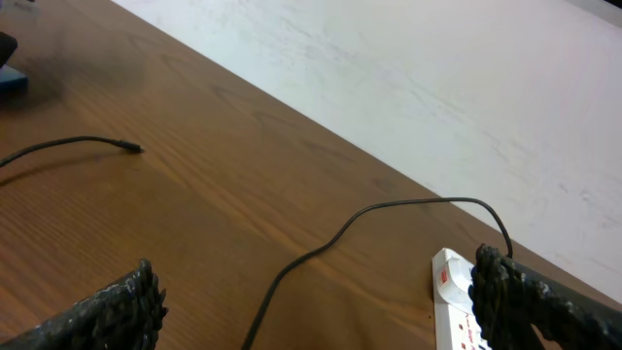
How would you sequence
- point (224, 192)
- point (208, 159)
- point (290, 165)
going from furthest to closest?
point (290, 165) → point (208, 159) → point (224, 192)

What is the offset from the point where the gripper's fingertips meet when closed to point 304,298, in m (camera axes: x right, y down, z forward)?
(-0.003, 0.083, 0.200)

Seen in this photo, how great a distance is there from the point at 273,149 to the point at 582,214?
21.80 inches

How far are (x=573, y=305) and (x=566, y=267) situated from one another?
713 mm

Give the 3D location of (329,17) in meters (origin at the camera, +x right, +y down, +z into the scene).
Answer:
(0.038, -0.274, 0.551)

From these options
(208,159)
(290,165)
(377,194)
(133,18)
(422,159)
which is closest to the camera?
(208,159)

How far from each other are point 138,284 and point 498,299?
9.7 centimetres

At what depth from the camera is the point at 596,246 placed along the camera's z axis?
567 mm

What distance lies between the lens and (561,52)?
47.1 cm

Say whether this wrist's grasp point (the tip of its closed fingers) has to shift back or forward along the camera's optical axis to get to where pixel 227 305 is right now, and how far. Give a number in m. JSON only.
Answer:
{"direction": "forward", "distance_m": 0.164}

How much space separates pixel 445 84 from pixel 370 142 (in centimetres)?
16.8

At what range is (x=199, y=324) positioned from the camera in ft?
0.778

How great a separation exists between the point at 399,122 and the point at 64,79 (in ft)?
1.707

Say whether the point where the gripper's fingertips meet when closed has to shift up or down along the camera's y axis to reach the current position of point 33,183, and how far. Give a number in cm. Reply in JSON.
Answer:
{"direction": "up", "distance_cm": 2.6}

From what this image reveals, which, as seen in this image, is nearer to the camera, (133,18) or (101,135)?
(101,135)

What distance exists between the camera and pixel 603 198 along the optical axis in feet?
1.746

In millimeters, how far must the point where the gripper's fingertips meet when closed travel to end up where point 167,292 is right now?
196

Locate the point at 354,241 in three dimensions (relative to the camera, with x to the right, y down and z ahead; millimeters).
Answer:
(57, 85, 392)

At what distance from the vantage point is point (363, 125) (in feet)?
2.012

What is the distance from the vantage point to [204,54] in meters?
0.659

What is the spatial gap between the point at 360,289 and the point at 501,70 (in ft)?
1.385

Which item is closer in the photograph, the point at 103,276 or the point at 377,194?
the point at 103,276

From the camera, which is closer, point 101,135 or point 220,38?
point 101,135

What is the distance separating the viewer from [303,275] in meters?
0.317

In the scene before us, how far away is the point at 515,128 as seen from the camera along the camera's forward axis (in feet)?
1.747

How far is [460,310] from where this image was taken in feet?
1.082

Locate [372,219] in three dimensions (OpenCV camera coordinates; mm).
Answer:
(92, 65, 449)
